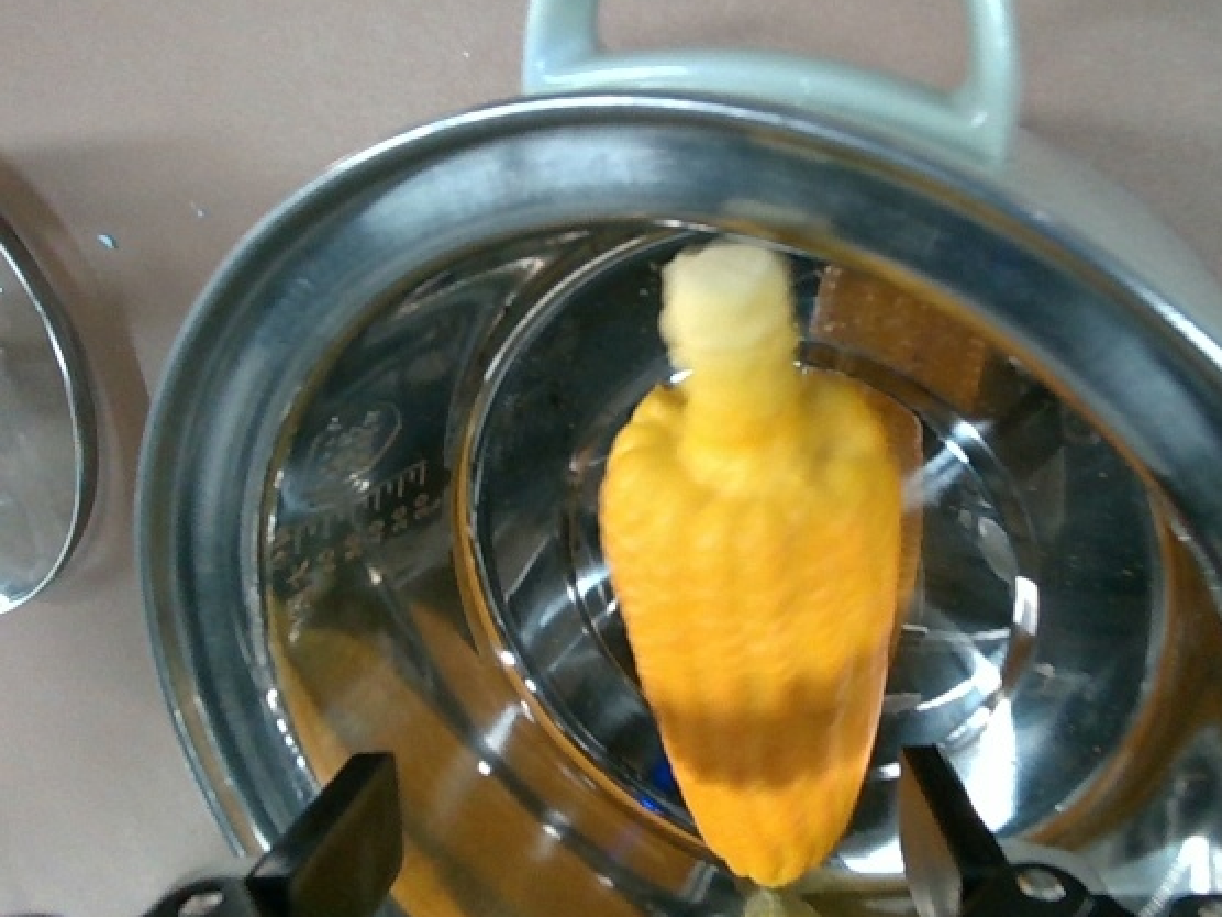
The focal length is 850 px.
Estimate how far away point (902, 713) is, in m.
0.262
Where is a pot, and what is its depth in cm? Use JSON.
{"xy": [1154, 638], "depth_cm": 22.7}
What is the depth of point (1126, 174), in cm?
21.2
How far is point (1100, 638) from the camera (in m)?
0.234
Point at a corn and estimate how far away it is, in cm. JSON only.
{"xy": [750, 491], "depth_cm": 16.3}
